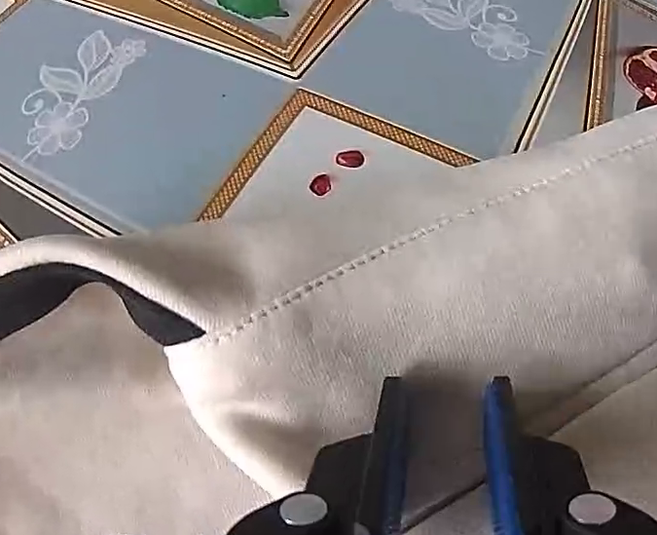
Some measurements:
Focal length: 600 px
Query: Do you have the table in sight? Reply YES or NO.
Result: YES
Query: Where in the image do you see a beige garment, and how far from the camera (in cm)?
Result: <439, 266>, 12.7 cm
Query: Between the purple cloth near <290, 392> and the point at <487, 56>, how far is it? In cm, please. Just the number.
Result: no purple cloth visible
